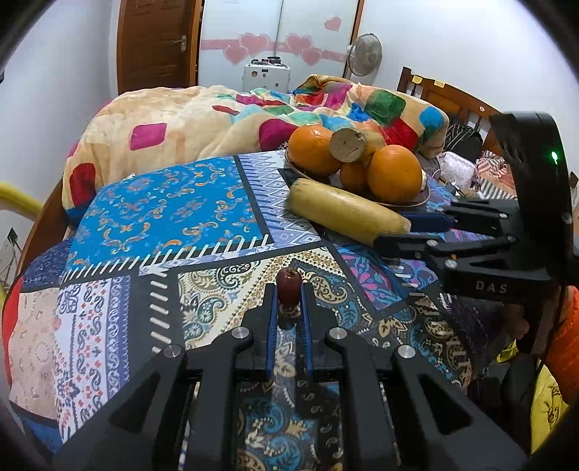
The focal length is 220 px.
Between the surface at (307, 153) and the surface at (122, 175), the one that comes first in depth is the surface at (307, 153).
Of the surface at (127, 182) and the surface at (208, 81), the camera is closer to the surface at (127, 182).
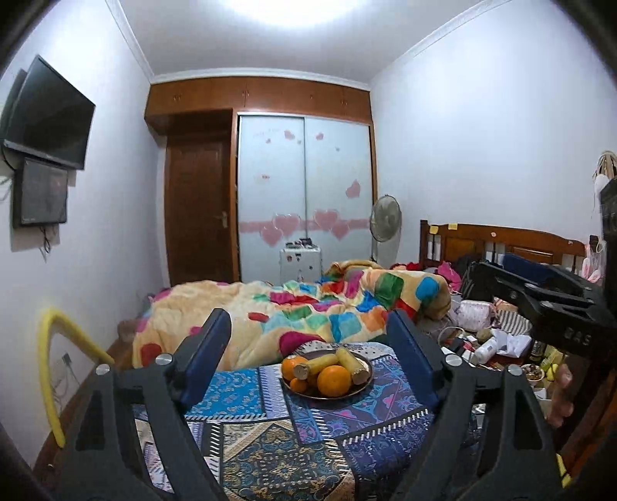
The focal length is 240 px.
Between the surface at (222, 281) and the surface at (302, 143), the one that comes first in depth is the surface at (302, 143).
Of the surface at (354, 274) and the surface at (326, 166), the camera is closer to the surface at (354, 274).
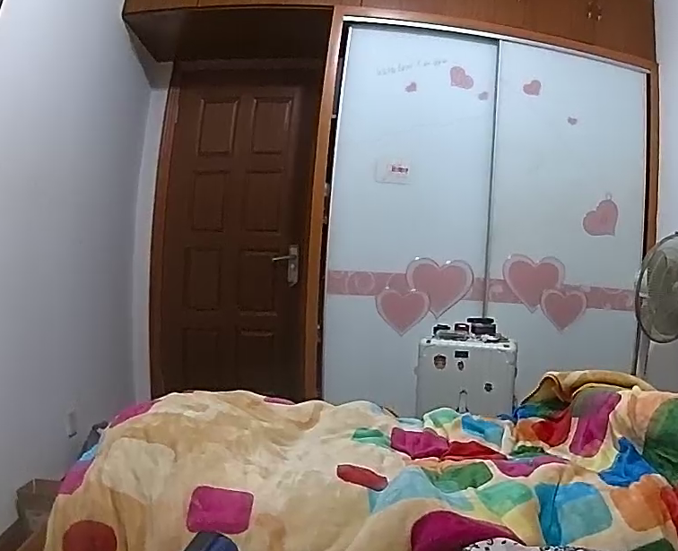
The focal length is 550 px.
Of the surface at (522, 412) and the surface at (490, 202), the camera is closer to the surface at (522, 412).
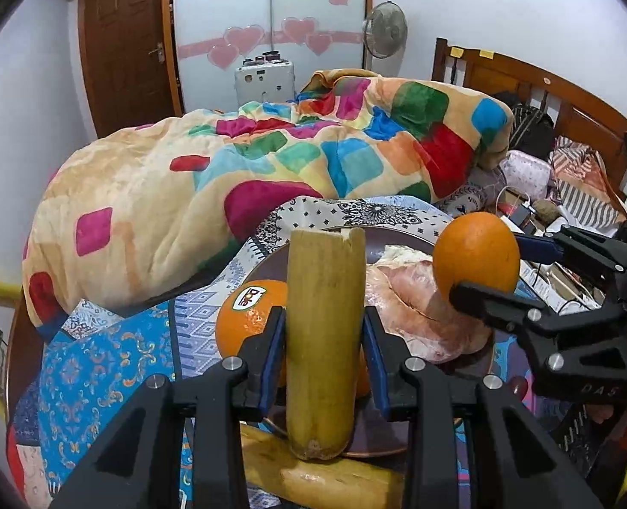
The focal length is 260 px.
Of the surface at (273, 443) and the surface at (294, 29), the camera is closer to the surface at (273, 443).
